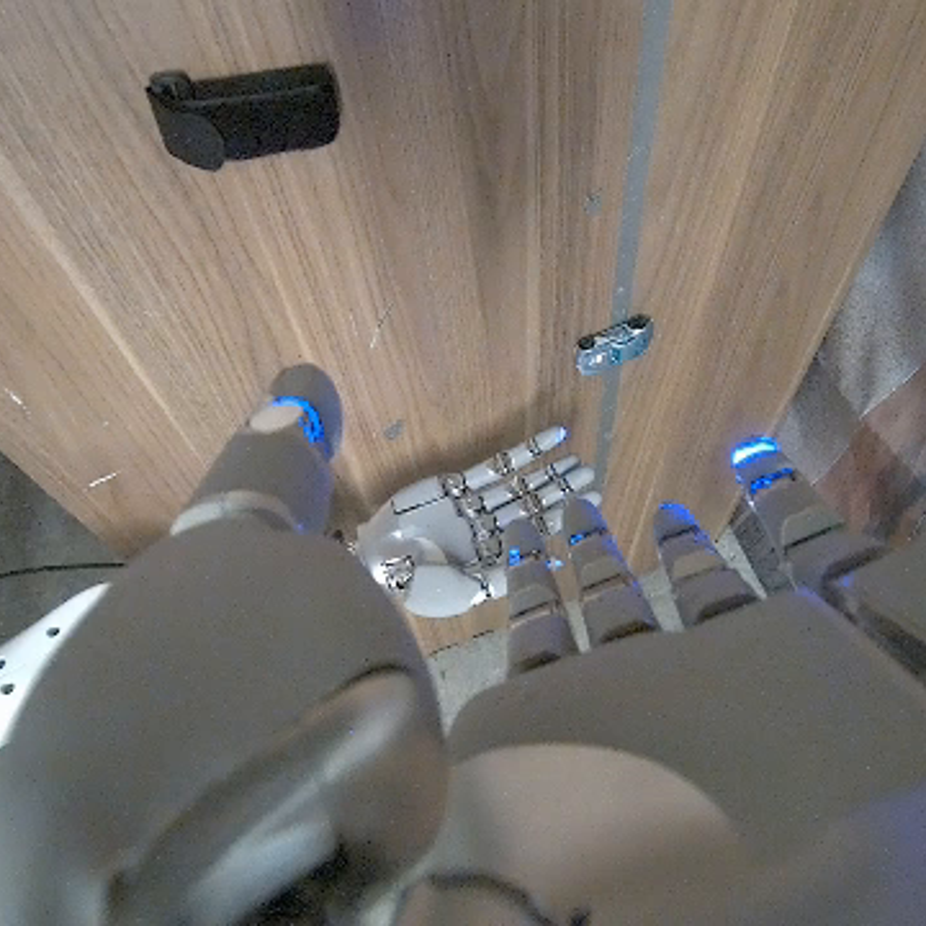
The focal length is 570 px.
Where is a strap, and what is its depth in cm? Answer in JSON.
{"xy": [245, 114], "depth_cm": 27.0}
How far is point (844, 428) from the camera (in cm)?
63.9
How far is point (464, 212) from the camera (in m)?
0.375
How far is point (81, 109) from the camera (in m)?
0.271
